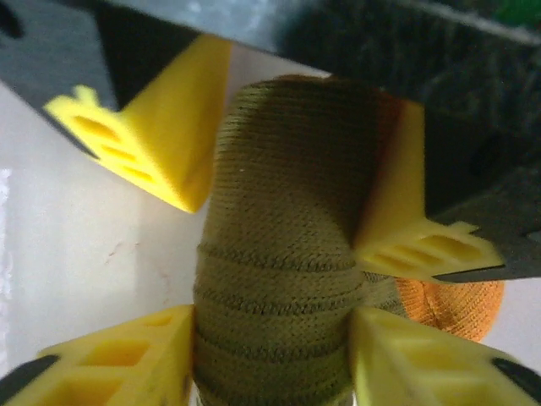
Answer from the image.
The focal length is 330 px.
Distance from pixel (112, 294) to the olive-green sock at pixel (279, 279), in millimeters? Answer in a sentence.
The vector from the olive-green sock at pixel (279, 279) to pixel (112, 294) has a length of 62 mm.
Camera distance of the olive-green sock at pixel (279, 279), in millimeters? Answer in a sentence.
The olive-green sock at pixel (279, 279) is at a depth of 76 mm.
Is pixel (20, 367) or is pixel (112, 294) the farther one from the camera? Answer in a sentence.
Between pixel (20, 367) and pixel (112, 294), the object deeper in the scene is pixel (112, 294).
